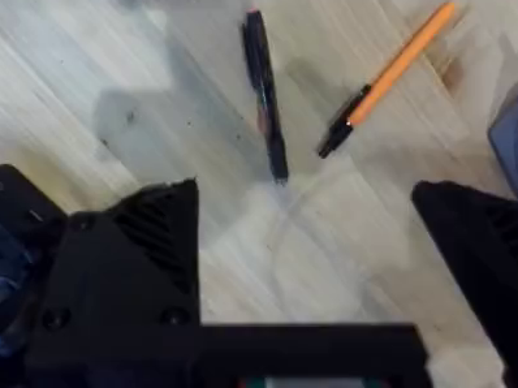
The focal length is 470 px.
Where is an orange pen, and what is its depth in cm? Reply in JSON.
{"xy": [362, 103], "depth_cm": 35.9}
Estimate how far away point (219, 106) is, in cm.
35.3
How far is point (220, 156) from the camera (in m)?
0.366
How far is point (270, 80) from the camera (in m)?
0.345
